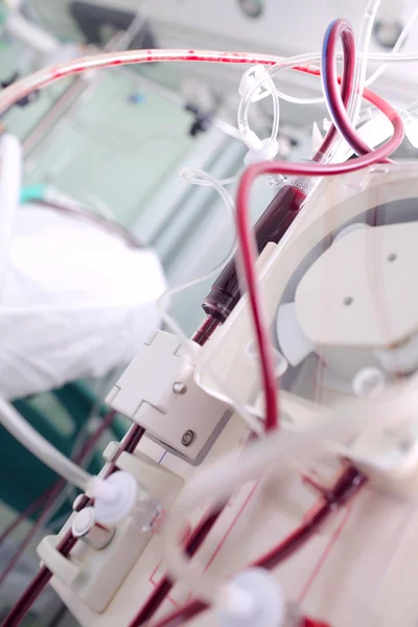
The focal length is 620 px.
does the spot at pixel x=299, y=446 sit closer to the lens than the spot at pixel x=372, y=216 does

Yes

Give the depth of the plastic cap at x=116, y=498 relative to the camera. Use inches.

15.5 inches

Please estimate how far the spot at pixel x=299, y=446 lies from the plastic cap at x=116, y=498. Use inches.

6.0 inches

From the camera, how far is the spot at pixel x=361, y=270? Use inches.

15.7 inches

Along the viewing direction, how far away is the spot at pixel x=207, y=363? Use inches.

15.8 inches

